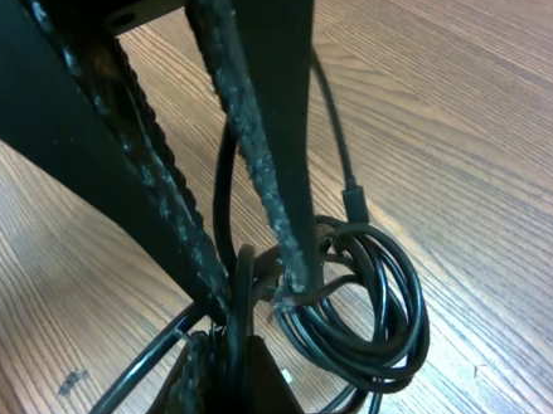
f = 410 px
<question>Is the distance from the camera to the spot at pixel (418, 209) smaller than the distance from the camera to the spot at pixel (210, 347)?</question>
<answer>No</answer>
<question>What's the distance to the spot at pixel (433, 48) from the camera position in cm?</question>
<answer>45</answer>
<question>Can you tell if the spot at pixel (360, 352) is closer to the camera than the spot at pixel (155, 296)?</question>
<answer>Yes</answer>
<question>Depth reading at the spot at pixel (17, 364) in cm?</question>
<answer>35</answer>
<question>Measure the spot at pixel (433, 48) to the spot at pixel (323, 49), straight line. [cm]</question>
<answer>12</answer>
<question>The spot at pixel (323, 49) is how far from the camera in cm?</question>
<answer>46</answer>
